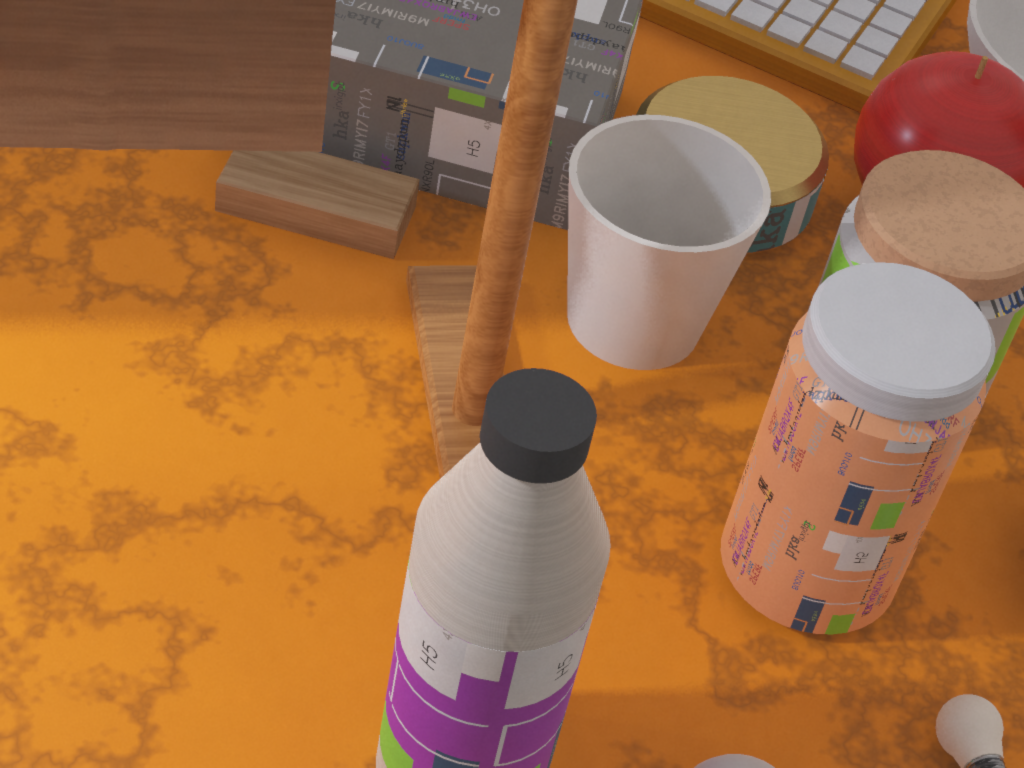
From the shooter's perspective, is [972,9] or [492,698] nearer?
[492,698]

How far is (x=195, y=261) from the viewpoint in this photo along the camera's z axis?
0.804m

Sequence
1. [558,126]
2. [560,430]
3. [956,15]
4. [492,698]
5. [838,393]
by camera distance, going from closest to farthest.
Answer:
[560,430] → [492,698] → [838,393] → [558,126] → [956,15]

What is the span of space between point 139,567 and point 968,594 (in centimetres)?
30.3

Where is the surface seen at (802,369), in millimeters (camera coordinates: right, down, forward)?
(94, -5, 649)

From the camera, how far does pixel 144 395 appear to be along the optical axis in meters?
0.752

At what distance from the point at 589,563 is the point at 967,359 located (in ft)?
0.517

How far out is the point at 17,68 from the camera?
0.621 meters

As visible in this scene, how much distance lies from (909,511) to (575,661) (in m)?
0.142

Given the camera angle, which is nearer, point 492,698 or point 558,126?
point 492,698

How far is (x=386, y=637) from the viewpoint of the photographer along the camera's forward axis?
692 millimetres

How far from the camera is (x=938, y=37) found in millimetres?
982

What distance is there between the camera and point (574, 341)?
0.803 metres

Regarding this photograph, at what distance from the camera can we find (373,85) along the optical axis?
81.7 cm

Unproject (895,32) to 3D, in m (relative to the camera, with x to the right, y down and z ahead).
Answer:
(0.183, -0.167, 0.951)

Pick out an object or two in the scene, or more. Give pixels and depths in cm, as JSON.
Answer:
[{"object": "block", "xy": [319, 197], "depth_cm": 81.4}, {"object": "bottle", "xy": [499, 587], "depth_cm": 54.9}]

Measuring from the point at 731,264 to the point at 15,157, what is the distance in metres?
0.303

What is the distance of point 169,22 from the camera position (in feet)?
2.021
